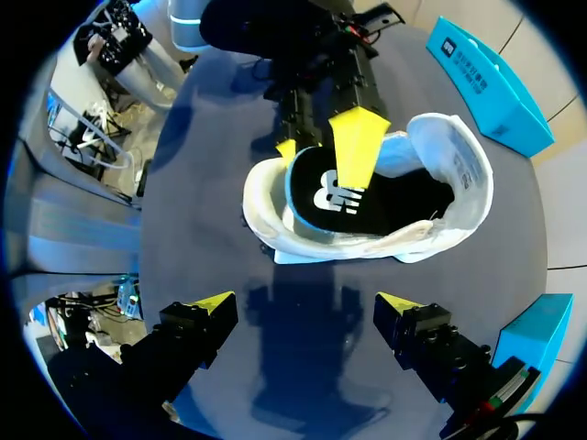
how far is it the spot at pixel 230,230 to the spot at pixel 169,225
I need it in centimetres. Return JSON. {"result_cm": 10.3}
Give me the range from the camera to the spot at pixel 161,126. I need it in centimetres. Return JSON. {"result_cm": 114.6}
Which is closer: the spot at pixel 454,275, the spot at pixel 200,151? Return JSON. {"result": "spot at pixel 454,275"}
Let me know the depth of the spot at pixel 169,225. I need it in centimetres. Return JSON. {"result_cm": 22.4}
What's the range from the camera to the spot at pixel 230,230? I need it in centimetres. Return JSON. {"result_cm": 22.2}
Determine whether the spot at pixel 259,82 is located at a distance greater than 11 centimeters from the camera. Return JSON. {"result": true}
Estimate depth: the spot at pixel 152,252. I need it in centimetres. Return JSON. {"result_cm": 21.8}
